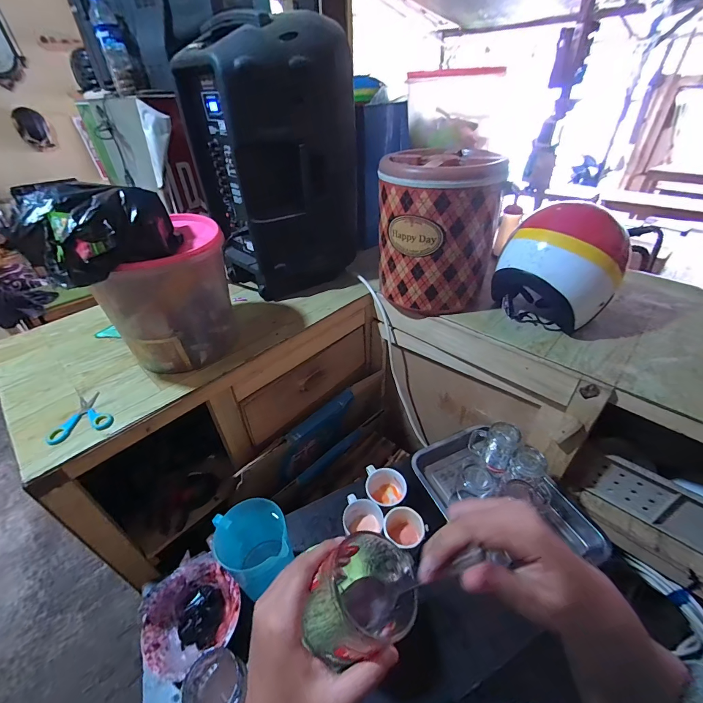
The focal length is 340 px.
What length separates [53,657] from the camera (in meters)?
1.191

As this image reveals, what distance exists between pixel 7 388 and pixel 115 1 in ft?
3.823

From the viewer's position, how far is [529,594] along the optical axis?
0.715 feet

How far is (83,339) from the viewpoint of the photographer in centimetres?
79.2

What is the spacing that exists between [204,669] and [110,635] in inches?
44.73

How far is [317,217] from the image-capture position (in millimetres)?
855

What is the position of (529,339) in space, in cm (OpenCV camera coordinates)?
(38.7, -2.6, 73.6)

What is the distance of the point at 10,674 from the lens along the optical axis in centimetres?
115.2

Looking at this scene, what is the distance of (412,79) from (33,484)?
117.8 cm

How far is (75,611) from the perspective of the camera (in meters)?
1.280

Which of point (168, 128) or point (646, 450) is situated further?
point (168, 128)

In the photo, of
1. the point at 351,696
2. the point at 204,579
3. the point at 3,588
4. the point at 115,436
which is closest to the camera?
the point at 351,696

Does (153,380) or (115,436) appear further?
(153,380)

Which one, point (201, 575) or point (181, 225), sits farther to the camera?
point (181, 225)

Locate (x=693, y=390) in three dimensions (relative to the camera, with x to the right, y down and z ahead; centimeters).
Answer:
(61.7, 7.0, 61.0)

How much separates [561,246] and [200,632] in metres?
0.946

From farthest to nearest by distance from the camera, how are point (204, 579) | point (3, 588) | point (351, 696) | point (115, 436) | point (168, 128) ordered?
point (3, 588), point (168, 128), point (204, 579), point (115, 436), point (351, 696)

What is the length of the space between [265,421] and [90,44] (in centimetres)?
130.8

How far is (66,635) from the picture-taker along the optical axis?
1.229 metres

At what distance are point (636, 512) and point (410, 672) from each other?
2.024ft

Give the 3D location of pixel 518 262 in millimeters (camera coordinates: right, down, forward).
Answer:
(340, -182, 688)

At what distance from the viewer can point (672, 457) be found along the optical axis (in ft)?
2.619

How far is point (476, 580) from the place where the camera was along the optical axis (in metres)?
0.209
